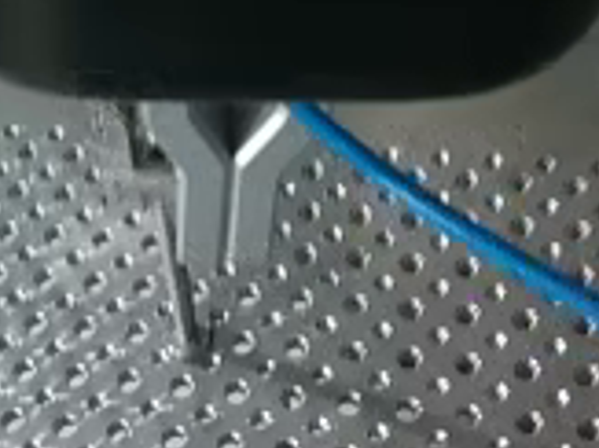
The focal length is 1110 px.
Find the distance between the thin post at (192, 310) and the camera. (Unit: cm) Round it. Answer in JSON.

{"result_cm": 40}

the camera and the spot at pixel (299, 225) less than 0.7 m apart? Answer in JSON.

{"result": true}

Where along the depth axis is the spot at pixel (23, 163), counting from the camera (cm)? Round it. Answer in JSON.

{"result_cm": 46}

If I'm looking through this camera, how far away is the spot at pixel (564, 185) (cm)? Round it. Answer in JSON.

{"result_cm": 45}

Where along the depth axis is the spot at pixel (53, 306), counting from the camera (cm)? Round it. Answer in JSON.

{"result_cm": 43}

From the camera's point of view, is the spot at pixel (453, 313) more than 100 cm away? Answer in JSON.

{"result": false}

